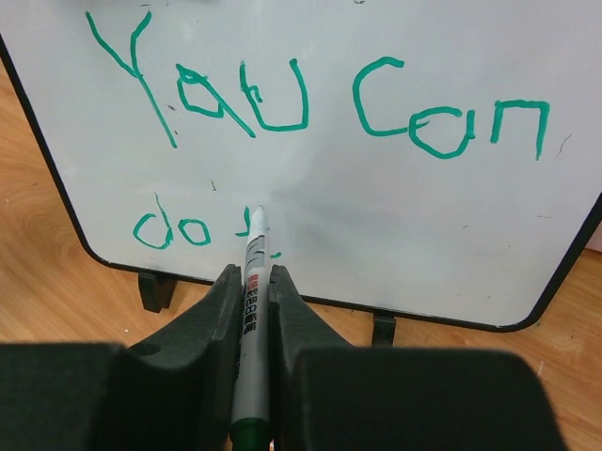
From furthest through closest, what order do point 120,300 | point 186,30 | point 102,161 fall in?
1. point 120,300
2. point 102,161
3. point 186,30

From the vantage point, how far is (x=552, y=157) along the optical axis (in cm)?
18.7

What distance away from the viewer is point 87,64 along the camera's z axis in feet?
0.636

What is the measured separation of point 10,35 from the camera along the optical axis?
190 mm

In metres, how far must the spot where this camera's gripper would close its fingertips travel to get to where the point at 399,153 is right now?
0.097

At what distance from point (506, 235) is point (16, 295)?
353 millimetres

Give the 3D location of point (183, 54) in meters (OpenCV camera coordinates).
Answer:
(-0.055, -0.080, 0.184)

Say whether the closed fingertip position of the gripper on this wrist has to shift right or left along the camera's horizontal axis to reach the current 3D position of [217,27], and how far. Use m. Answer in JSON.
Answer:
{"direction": "left", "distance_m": 0.021}

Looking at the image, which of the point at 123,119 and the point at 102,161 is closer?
the point at 123,119

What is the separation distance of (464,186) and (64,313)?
295 mm

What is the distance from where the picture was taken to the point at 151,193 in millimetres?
241

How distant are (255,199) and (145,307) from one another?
122 mm

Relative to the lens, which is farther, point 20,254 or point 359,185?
point 20,254

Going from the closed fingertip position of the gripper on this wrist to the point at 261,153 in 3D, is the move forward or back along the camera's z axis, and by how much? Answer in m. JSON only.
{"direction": "forward", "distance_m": 0.063}

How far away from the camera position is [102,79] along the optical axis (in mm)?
198

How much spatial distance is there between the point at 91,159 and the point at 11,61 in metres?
0.063

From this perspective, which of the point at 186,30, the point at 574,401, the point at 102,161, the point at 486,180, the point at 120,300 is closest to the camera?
the point at 186,30

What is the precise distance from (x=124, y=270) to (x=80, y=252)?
56 millimetres

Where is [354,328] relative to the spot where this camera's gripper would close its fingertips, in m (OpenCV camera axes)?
(0.052, 0.053, 0.135)

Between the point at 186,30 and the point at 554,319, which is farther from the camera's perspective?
the point at 554,319

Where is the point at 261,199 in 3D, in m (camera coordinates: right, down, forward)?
(-0.023, -0.015, 0.231)

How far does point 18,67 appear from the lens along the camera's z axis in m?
0.200

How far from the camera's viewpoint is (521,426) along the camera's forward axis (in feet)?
0.105

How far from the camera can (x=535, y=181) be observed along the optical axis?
196 millimetres

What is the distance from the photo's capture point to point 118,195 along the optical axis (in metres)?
0.247

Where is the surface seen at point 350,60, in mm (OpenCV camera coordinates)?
(21, -71, 175)

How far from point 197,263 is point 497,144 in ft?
0.632
